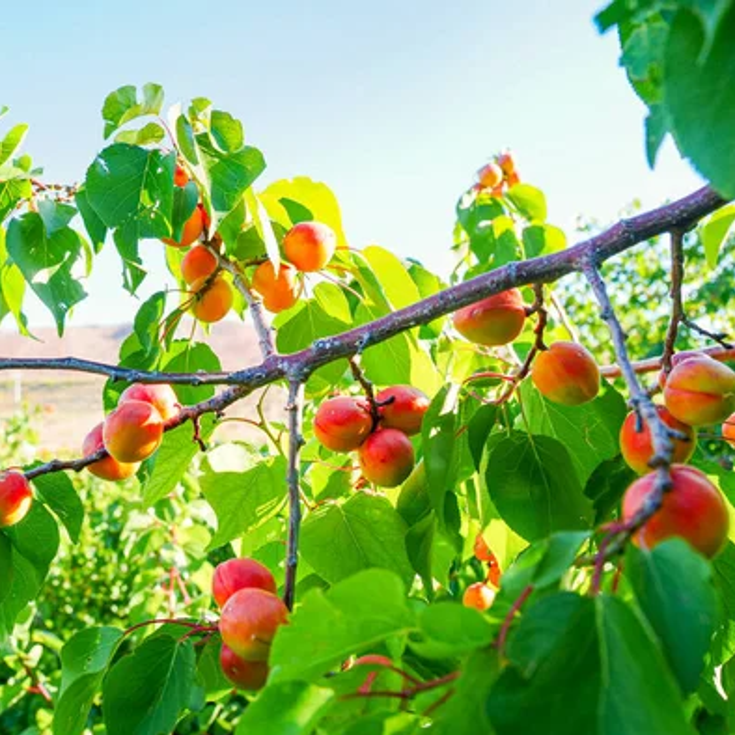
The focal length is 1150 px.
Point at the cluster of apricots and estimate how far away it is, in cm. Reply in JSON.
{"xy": [247, 620], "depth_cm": 66.4}
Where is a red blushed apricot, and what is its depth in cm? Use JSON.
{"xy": [681, 510], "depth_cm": 52.7}
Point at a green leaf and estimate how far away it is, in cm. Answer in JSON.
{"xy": [676, 605], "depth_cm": 47.7}
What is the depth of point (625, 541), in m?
0.51
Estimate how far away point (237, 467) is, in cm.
93.9
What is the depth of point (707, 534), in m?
0.53
